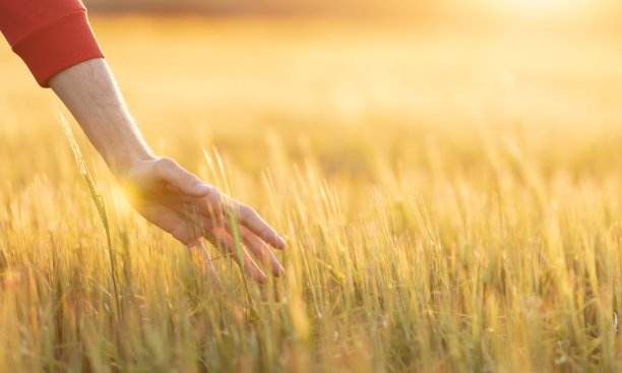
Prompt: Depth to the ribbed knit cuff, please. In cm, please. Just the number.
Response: 102.1

